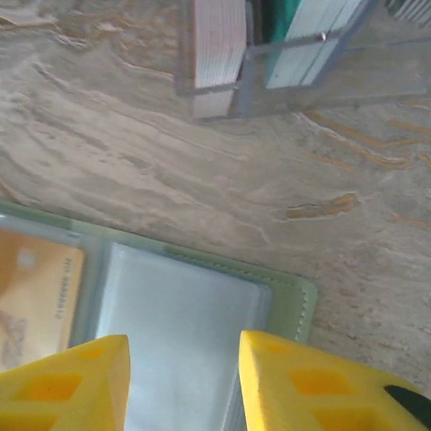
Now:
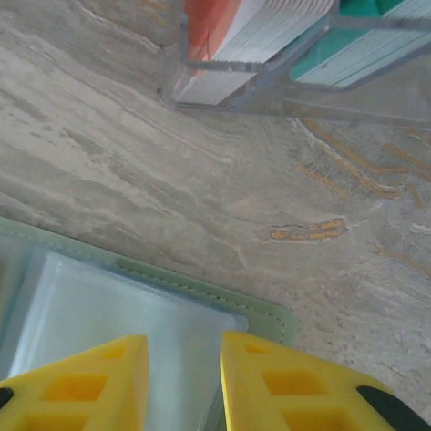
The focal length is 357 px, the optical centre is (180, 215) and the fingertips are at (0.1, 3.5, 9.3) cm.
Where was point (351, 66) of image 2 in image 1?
[297, 71]
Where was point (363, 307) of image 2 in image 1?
[384, 272]
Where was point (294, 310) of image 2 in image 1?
[317, 278]
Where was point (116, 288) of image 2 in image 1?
[164, 267]
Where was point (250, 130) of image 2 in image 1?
[259, 130]
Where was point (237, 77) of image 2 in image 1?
[222, 95]
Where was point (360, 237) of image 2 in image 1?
[374, 208]
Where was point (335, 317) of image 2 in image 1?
[357, 283]
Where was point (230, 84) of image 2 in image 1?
[222, 100]
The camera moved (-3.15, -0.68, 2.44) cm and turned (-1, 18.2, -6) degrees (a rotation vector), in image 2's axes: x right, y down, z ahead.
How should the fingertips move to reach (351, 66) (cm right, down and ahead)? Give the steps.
In image 1: (297, 71)
Lens distortion: small
Corrected for the turn = (297, 71) rotated by (1, -18.2, 6) degrees = (194, 79)
Shift in x = 194 − 351 = -157 px
Pixels from centre = 194 − 180 = 14 px
Depth = (focal length × move right − pixels from centre × move ahead) / shift = (357 × (-3.15) − 14 × 2.44) / (-157) = (-1124.55 − 34.16) / (-157) = -1158.71 / (-157) = 7.4 cm
Right of the camera = (x − centre x) × depth / focal length = (351 − 180) × 7.4 / 357 = 3.5 cm
Down from the camera = (y − centre y) × depth / focal length = (66 − 215) × 7.4 / 357 = -3.1 cm
Offset = (right, down, depth) − fingertips = (3.5, -3.1, 7.4) − (0.1, 3.5, 9.3) = (3.4, -6.6, -1.9) cm
Is that point where the fingertips would close? no
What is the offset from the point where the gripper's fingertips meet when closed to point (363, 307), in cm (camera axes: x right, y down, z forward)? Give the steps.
In image 1: (384, 272)
Lens distortion: small
Corrected for the turn = (384, 272) rotated by (1, -18.2, 6) degrees = (247, 273)
Shift in x = 247 − 363 = -116 px
Pixels from centre = 247 − 180 = 67 px
Depth = (focal length × move right − pixels from centre × move ahead) / shift = (357 × (-3.15) − 67 × 2.44) / (-116) = (-1124.55 − 163.48) / (-116) = -1288.03 / (-116) = 11.1 cm
Right of the camera = (x − centre x) × depth / focal length = (363 − 180) × 11.1 / 357 = 5.7 cm
Down from the camera = (y − centre y) × depth / focal length = (307 − 215) × 11.1 / 357 = 2.9 cm
Offset = (right, down, depth) − fingertips = (5.7, 2.9, 11.1) − (0.1, 3.5, 9.3) = (5.6, -0.6, 1.8) cm
Is that point where the fingertips would close? no
